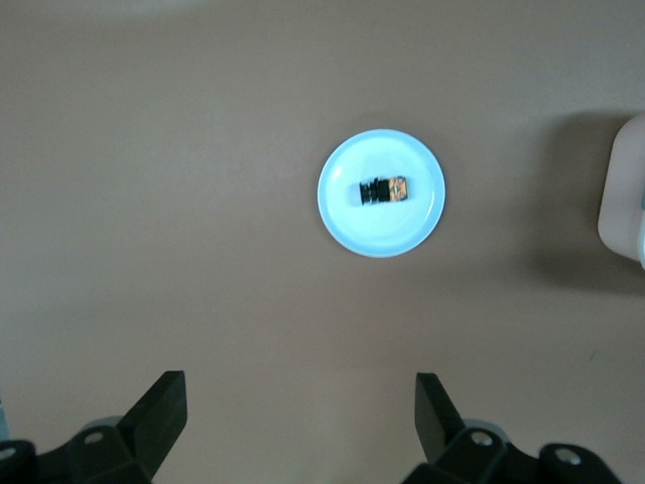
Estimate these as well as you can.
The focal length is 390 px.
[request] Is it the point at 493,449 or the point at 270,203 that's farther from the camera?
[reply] point at 270,203
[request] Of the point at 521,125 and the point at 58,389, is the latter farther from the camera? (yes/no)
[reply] Yes.
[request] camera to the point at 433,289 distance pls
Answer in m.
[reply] 0.608
